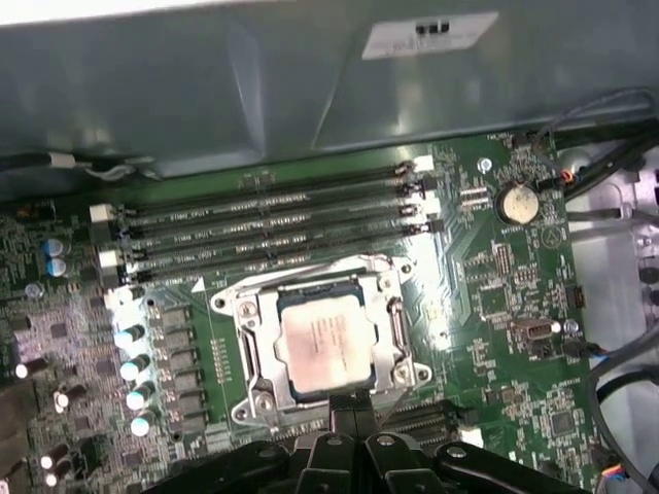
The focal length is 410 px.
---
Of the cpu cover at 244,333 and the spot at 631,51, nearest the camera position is the spot at 631,51.
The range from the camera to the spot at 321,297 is 20 centimetres.
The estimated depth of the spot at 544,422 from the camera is 22 centimetres.
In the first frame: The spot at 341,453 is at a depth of 10 centimetres.
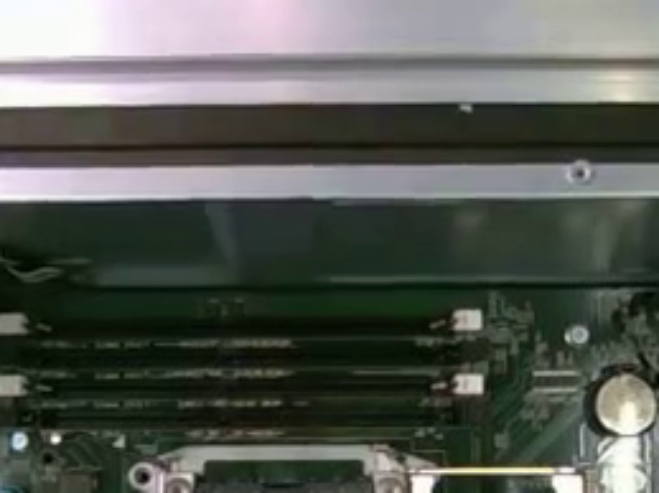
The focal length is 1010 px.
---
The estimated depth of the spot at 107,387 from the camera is 33 centimetres.
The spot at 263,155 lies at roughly 20 centimetres from the camera.
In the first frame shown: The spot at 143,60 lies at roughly 9 centimetres from the camera.
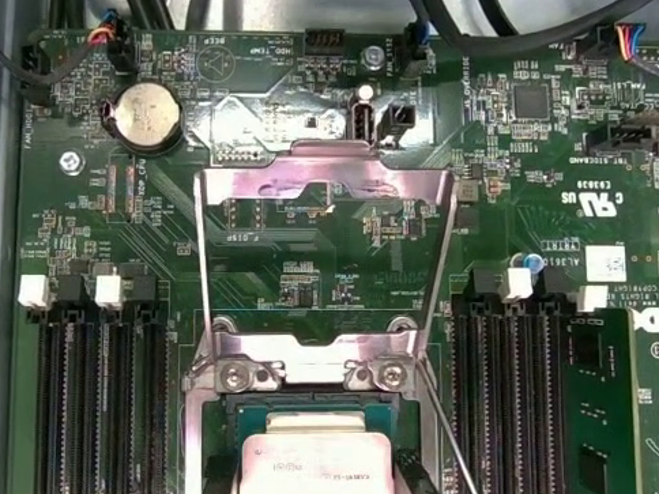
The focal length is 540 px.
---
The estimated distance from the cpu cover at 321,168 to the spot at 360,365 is 6 centimetres.
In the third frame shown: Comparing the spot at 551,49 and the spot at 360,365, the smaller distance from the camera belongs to the spot at 360,365.
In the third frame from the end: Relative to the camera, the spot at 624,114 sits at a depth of 23 centimetres.
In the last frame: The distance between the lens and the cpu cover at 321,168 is 13 centimetres.
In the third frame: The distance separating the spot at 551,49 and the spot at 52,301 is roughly 18 centimetres.
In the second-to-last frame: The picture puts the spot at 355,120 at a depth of 20 centimetres.
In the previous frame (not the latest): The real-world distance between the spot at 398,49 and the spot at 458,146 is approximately 19 centimetres.
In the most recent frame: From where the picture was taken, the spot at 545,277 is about 16 centimetres away.
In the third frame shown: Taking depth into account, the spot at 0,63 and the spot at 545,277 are 16 centimetres apart.
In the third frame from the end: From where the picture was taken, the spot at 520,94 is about 16 centimetres away.
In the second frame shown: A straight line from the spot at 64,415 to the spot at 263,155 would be 17 centimetres long.
